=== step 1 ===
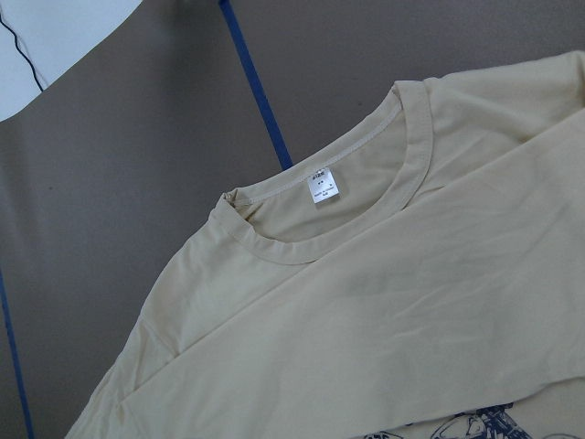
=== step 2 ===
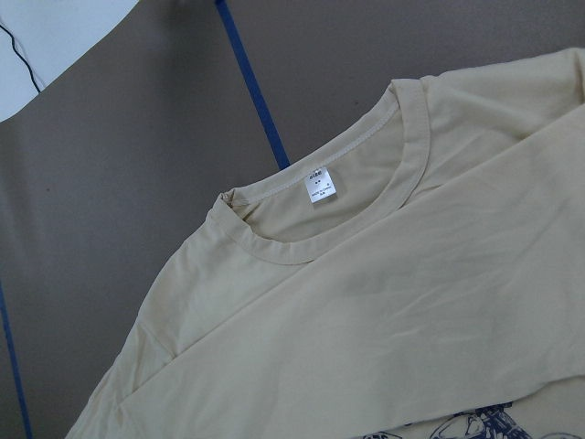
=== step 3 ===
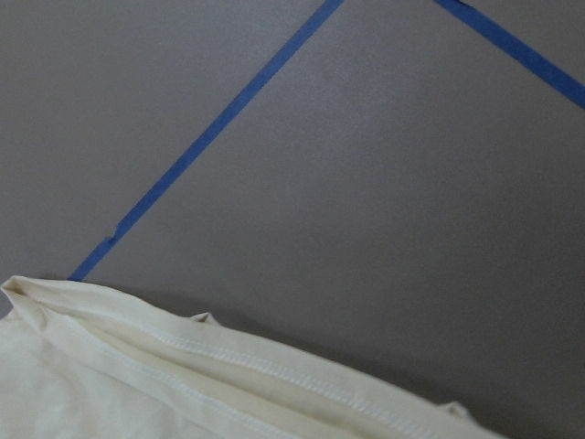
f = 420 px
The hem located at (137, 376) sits 27.4 cm from the camera.
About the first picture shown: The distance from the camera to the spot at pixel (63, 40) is 65.6 cm.
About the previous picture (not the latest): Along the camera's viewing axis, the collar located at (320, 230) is 33.2 cm out.
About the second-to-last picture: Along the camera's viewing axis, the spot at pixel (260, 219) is 35.7 cm out.
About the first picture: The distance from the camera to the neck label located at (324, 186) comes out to 33.1 cm.
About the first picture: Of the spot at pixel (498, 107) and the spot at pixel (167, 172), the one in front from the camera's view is the spot at pixel (498, 107).
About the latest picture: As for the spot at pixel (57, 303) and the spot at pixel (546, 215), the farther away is the spot at pixel (57, 303).
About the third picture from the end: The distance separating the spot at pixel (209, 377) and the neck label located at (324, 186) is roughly 19.2 cm.
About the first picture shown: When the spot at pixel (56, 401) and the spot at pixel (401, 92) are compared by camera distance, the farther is the spot at pixel (56, 401).
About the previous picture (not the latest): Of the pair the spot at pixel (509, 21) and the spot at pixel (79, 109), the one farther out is the spot at pixel (79, 109).
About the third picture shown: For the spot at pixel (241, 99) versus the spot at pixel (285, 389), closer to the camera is the spot at pixel (285, 389).
